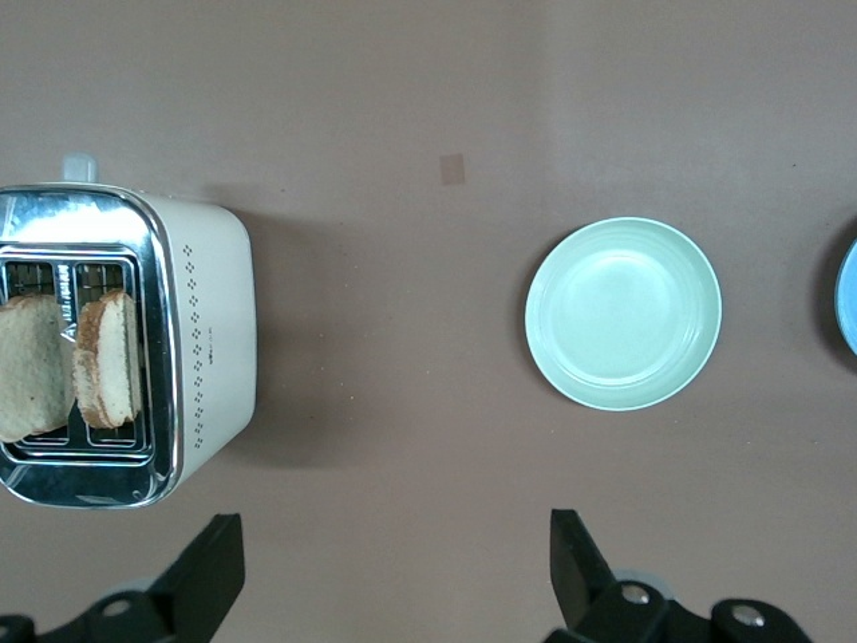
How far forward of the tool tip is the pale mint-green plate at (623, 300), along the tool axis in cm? 38.0 cm
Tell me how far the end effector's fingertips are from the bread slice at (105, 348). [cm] 28.7 cm
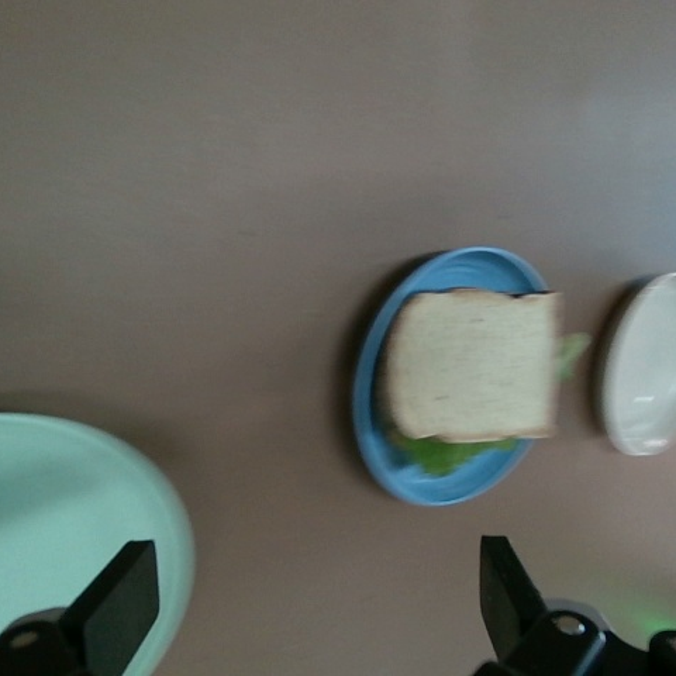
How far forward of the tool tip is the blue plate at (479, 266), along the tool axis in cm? 25.9 cm
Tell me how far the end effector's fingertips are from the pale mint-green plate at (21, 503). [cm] 19.4 cm
